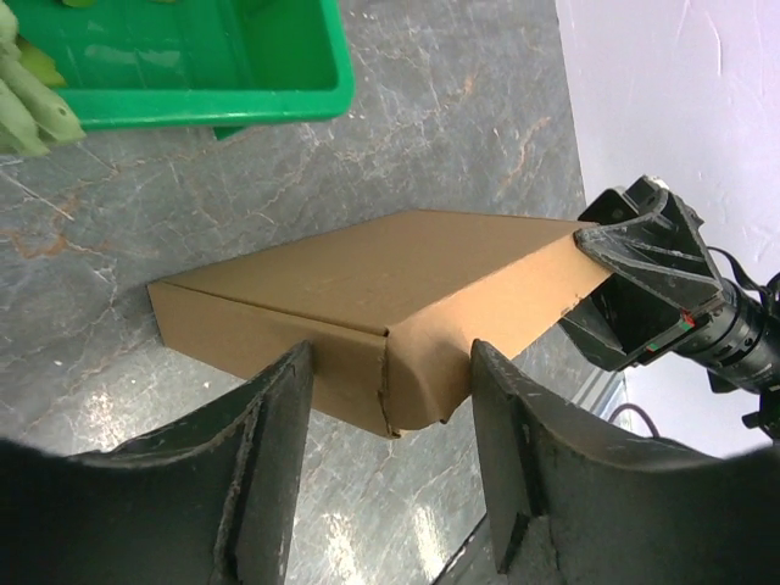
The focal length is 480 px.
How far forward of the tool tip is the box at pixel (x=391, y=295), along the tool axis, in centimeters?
2.0 centimeters

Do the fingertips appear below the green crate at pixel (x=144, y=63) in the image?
yes

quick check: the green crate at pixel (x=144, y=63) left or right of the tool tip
left

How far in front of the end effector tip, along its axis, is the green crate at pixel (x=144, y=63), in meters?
0.135 meters

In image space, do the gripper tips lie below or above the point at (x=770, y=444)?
above

